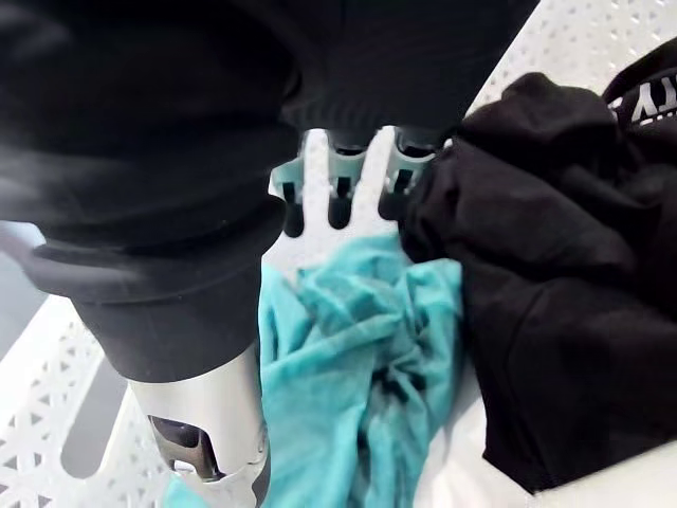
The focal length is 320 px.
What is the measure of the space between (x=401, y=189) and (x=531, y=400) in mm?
118

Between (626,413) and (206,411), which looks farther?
(626,413)

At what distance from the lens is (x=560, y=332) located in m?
0.151

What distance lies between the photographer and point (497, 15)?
5.4 cm

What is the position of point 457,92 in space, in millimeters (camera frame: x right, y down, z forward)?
(30, -41, 75)

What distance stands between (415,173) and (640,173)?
15.3cm

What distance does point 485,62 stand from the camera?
2.61 inches

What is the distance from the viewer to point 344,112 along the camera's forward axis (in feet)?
0.244

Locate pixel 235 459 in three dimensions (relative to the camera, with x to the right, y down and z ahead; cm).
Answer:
(-2.4, 5.0, 8.3)

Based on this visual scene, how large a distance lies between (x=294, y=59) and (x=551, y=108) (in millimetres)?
211

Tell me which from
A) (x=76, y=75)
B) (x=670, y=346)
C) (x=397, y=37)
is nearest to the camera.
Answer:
(x=76, y=75)

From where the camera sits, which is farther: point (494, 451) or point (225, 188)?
point (494, 451)

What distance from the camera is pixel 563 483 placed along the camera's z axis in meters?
0.144

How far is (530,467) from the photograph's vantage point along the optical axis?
150mm

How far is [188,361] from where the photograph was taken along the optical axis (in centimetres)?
6.5

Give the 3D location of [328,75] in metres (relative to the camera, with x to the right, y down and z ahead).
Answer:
(0.000, -0.037, 0.061)

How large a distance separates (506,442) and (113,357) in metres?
0.174

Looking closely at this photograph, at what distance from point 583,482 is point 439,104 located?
175 millimetres

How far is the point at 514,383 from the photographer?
15.7 centimetres

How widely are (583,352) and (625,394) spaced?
0.022 meters

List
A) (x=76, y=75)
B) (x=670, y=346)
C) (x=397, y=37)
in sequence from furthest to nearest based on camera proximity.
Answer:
1. (x=670, y=346)
2. (x=397, y=37)
3. (x=76, y=75)

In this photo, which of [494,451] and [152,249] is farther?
[494,451]

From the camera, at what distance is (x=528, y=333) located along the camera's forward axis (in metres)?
0.158
